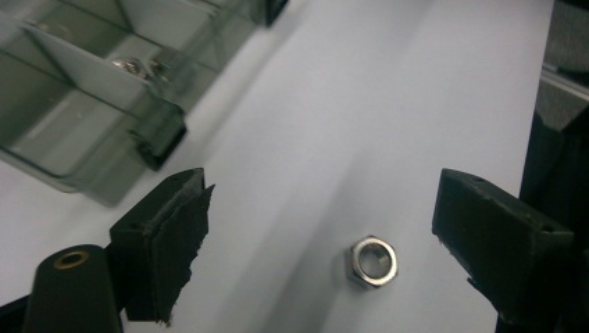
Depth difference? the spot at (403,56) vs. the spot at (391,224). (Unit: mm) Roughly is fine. ~50 mm
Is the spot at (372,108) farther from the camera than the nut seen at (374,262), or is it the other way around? the spot at (372,108)
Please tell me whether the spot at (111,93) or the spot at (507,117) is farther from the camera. the spot at (507,117)
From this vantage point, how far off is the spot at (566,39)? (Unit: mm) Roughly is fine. ~1189 mm
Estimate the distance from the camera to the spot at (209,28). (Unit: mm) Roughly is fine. ~143 mm
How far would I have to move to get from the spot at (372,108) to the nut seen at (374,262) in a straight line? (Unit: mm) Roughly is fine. ~92 mm
